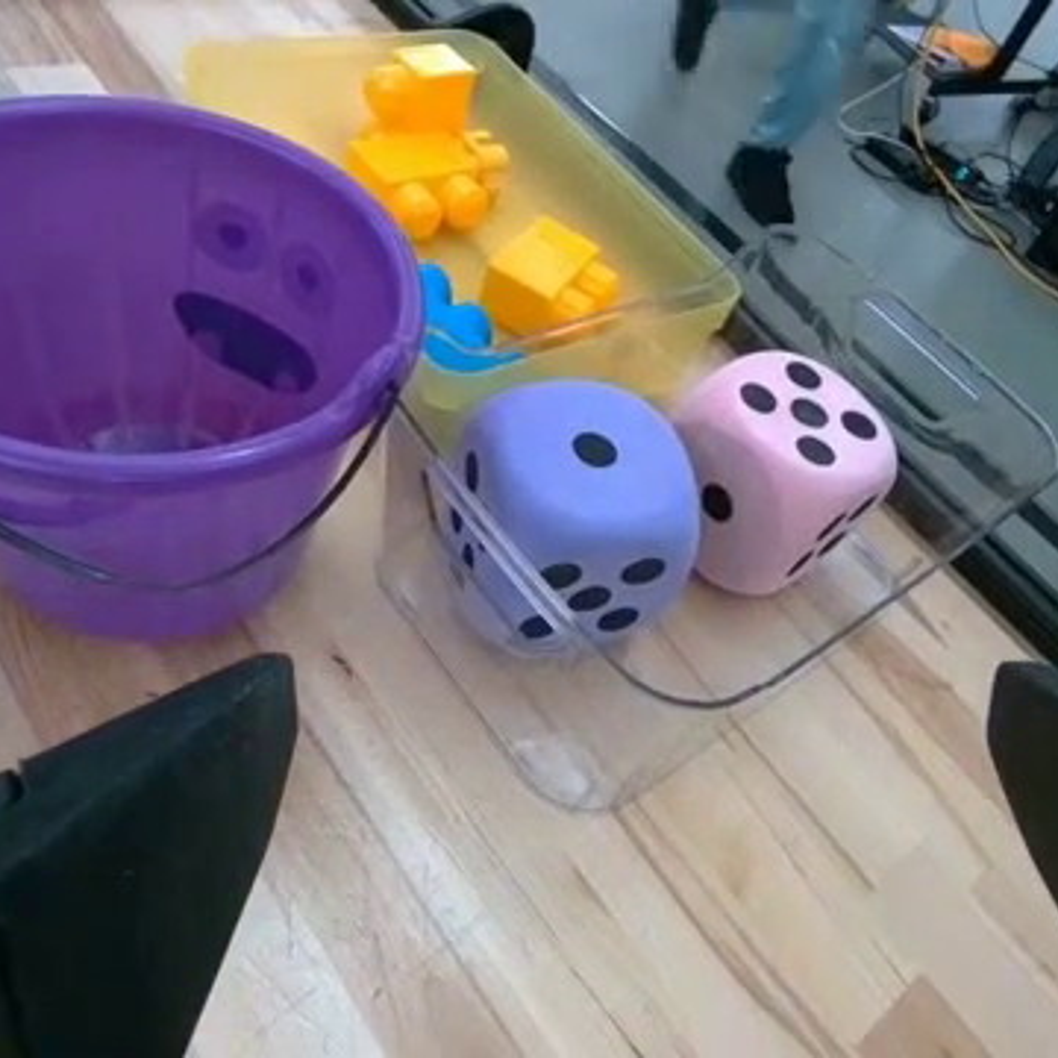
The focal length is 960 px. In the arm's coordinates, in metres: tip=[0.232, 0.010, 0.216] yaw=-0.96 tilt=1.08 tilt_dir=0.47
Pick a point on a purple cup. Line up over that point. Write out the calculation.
Purple cup: at (101, 351)
Spot straight below the gripper: below the image
Gap right in the image ~ -0.146 m
Gap up in the image ~ 0.232 m
Image right, in the arm's axes = (cos(yaw), sin(yaw)) = (cos(-0.96), sin(-0.96)) = (0.574, -0.819)
Image up, in the arm's axes = (-sin(yaw), cos(yaw)) = (0.819, 0.574)
Move = gap right * image right + gap up * image up = -0.146 * (0.574, -0.819) + 0.232 * (0.819, 0.574) = (0.106, 0.253) m
Target = tip + move = (0.232, 0.010) + (0.106, 0.253) = (0.338, 0.263) m
Length of the move = sqrt(0.106**2 + 0.253**2) = 0.274 m
Already lined up (within 0.02 m)? 0.274 >= 0.02, so no
